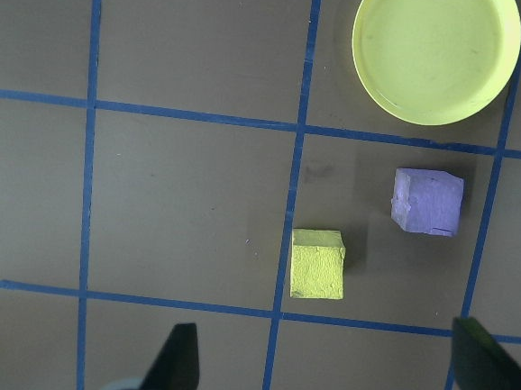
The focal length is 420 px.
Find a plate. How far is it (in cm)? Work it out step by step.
Position in the image: (437, 26)
Opposite edges: (351, 41), (519, 41)
Size in pixels = 519 − 351 = 168 px
Real size ≈ 18.4 cm
Depth = focal length × real size / size in pixels = 420 × 18.4 / 168 = 46.0 cm
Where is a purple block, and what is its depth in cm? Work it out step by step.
Position in the image: (427, 197)
Opposite edges: (393, 197), (460, 205)
Size in pixels = √((460 − 393)² + (205 − 197)²) = 67 px
Real size ≈ 7.4 cm
Depth = focal length × real size / size in pixels = 420 × 7.4 / 67 = 46.4 cm
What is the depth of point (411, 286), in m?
0.527
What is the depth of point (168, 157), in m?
0.495
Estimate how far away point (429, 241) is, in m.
0.515
